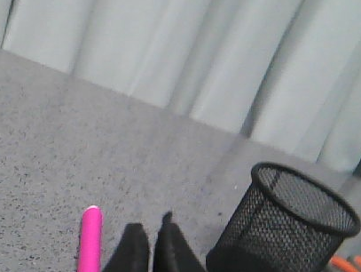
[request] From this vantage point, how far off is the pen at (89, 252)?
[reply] 30.8 cm
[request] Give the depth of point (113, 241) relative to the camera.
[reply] 35.1 cm
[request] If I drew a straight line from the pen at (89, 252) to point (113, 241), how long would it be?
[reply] 4.5 cm
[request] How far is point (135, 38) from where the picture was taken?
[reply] 66.0 cm
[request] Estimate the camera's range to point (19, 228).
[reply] 31.7 cm
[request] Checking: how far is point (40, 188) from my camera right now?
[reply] 37.0 cm
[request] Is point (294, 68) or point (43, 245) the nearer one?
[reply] point (43, 245)
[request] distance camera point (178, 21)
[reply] 63.3 cm
